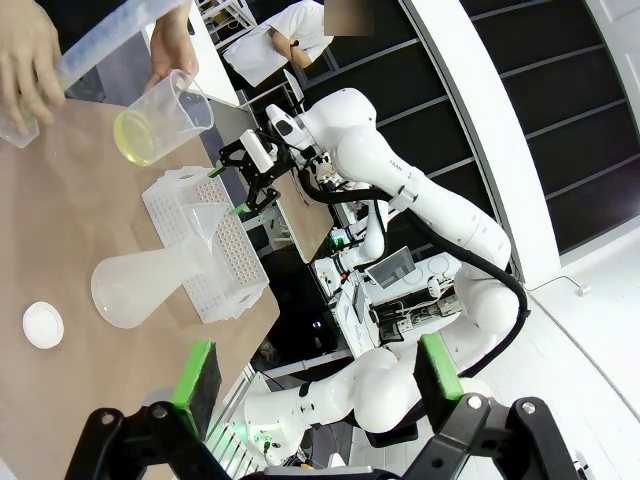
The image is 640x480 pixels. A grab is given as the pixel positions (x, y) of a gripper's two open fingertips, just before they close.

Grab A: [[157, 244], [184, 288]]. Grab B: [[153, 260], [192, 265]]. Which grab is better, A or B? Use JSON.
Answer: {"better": "A", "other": "too_narrow"}

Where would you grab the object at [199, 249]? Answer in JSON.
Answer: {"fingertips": [[163, 240], [186, 289]]}

